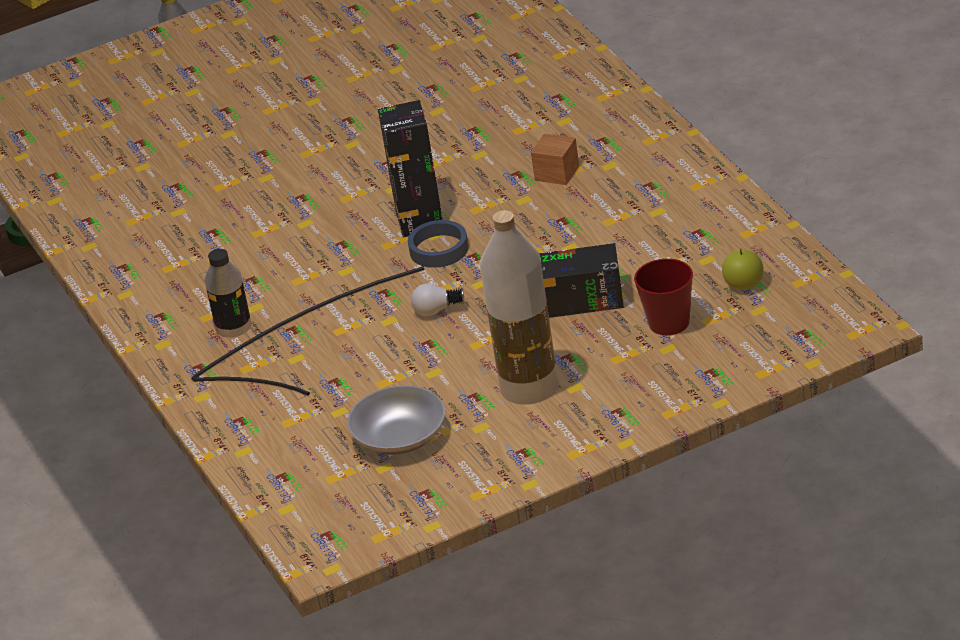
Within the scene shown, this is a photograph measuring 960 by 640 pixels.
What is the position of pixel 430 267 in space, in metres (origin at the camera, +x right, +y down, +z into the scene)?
(-0.077, -0.082, 5.342)

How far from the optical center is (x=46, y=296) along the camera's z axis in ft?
21.62

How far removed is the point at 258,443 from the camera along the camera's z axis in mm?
5048

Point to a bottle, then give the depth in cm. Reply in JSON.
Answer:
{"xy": [518, 315], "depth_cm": 494.0}

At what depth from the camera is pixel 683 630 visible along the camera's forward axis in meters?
5.61

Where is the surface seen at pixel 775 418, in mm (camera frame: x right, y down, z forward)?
(520, 173, 6014)

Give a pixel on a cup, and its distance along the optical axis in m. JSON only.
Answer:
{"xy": [665, 294], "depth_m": 5.064}

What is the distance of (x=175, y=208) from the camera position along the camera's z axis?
5.56 m

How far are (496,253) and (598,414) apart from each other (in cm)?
29.5

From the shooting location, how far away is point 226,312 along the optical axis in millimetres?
5234

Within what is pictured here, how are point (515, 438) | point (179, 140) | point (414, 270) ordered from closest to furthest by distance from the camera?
point (515, 438) < point (414, 270) < point (179, 140)

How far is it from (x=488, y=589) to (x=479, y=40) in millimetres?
936

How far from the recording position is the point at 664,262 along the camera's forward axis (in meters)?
5.13

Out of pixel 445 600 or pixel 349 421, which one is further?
pixel 445 600

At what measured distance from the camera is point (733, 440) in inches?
235.45

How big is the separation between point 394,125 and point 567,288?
15.43 inches

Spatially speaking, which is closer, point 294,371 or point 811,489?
point 294,371

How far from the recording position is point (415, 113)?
17.466 feet

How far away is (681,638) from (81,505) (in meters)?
1.16
